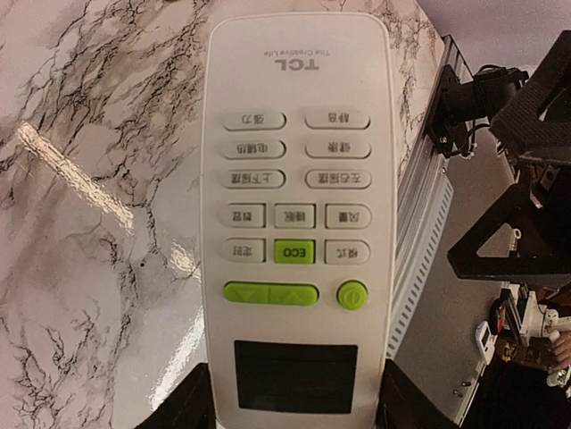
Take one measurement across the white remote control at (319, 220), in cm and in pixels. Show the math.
True size: about 5.3 cm
Opposite edges: (201, 220), (394, 220)
Size in the image = 394 - 201 = 193 px
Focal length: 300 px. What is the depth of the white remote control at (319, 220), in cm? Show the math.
Distance = focal length * true size / size in the image = 300 * 5.3 / 193 = 8.2 cm
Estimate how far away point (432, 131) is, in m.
0.396
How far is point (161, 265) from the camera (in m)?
0.199
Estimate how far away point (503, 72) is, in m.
0.310
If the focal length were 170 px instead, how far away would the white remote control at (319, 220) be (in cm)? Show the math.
Distance = focal length * true size / size in the image = 170 * 5.3 / 193 = 4.7 cm
